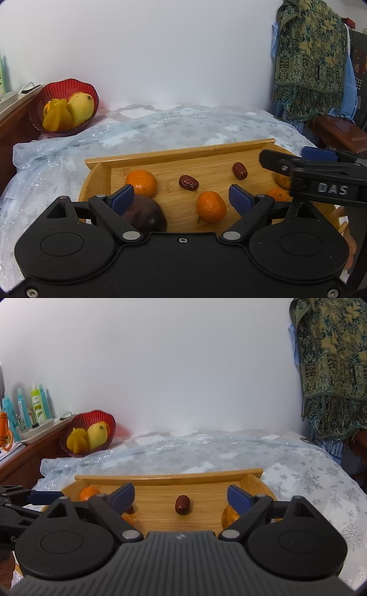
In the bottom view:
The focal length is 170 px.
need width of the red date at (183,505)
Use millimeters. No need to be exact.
22 mm
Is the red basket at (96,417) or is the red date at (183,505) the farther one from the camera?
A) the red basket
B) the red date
A
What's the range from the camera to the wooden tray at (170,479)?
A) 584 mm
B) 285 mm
B
